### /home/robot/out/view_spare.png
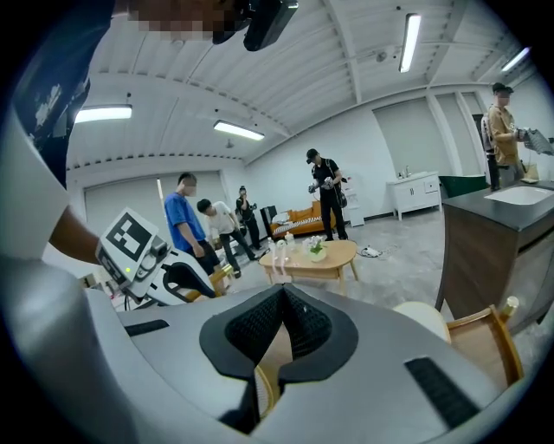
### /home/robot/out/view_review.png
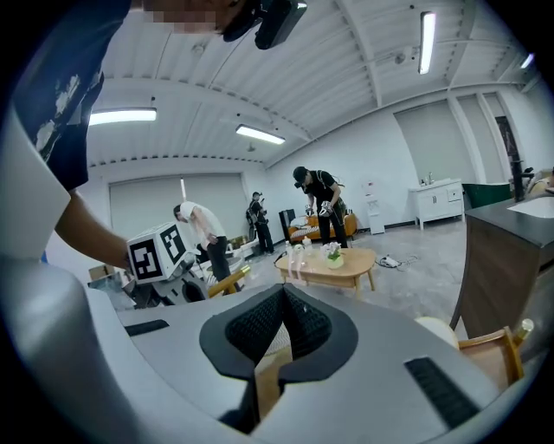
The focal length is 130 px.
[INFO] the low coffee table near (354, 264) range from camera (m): 0.88
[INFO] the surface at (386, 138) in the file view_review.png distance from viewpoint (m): 2.11
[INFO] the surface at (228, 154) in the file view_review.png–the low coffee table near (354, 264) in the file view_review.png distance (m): 3.64
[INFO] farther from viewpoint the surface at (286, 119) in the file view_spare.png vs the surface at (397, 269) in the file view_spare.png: surface at (286, 119) in the file view_spare.png
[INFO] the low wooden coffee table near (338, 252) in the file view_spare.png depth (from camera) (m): 0.99
